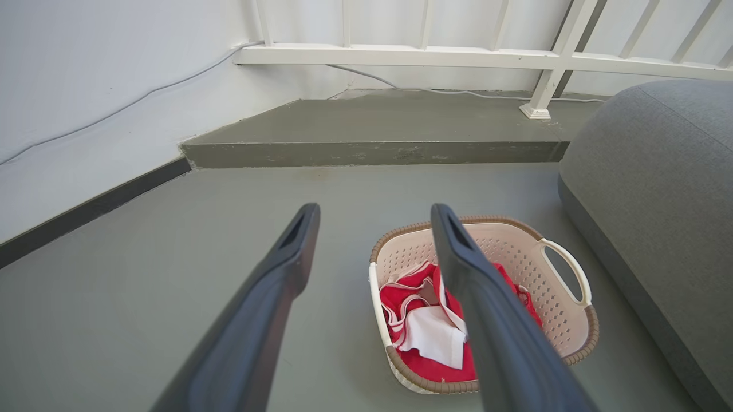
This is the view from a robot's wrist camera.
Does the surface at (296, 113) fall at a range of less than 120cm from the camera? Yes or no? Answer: Yes
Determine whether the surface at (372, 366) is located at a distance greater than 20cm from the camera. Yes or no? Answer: Yes
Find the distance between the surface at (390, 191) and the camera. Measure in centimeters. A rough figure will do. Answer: Around 71cm
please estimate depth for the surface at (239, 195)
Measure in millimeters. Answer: Around 687mm
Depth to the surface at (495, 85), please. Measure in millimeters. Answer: Around 1000mm
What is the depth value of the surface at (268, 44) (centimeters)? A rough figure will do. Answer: Around 68cm
